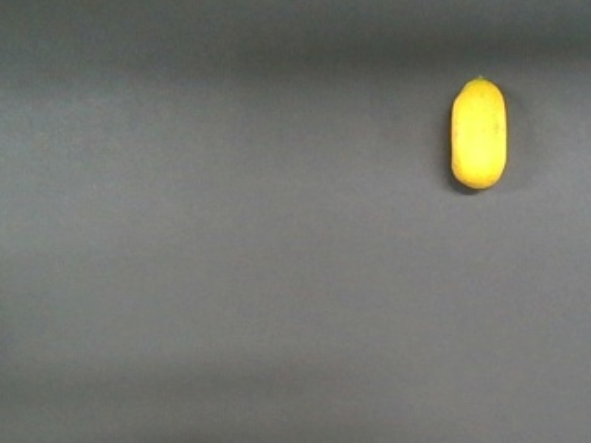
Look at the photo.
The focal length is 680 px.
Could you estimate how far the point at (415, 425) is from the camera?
57.4 centimetres
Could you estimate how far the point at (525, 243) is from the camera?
55.1 centimetres
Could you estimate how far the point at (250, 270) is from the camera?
58.9 centimetres
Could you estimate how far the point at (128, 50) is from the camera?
59.5 centimetres
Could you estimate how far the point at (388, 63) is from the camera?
56.2 centimetres
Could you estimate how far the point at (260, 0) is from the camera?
57.4 centimetres
